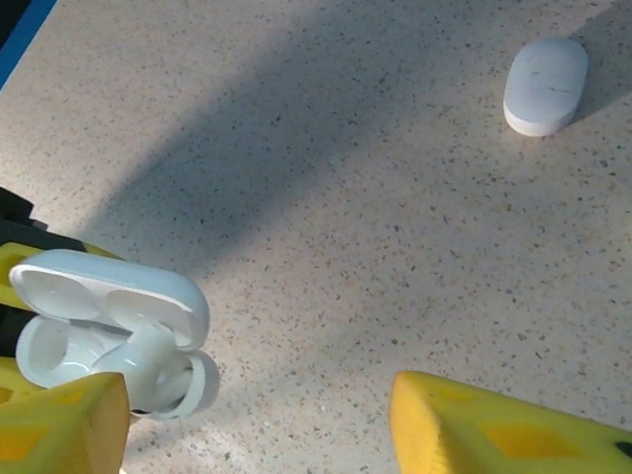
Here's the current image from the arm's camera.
Prompt: How long does the white pebble at (x=547, y=86) measure from end to end?
Response: Roughly 6.0 cm.

